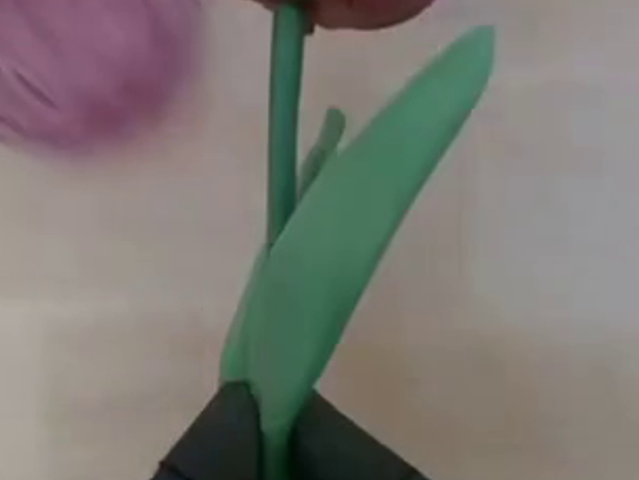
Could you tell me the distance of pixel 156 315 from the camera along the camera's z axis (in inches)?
6.54

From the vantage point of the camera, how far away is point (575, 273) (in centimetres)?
16.6

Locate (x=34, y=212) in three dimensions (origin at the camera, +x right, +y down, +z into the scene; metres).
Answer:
(-0.074, -0.007, 0.168)

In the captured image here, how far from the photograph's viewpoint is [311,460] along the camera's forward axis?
78 millimetres

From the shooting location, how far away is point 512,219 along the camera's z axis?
16.6 cm

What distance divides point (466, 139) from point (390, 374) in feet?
0.189

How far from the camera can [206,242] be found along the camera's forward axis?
167 mm

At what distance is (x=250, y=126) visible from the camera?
6.62 inches

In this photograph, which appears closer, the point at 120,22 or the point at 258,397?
the point at 258,397

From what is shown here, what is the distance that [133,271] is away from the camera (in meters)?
0.167

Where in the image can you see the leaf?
(359, 202)

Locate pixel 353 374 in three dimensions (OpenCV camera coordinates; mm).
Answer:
(7, 32, 165)

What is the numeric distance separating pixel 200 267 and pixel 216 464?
99 mm

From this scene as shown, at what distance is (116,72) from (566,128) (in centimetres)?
10.6

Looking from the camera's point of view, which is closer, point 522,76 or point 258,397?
point 258,397

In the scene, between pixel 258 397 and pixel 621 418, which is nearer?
pixel 258 397

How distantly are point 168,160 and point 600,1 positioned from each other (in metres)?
0.105

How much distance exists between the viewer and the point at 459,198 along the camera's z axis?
0.167 m
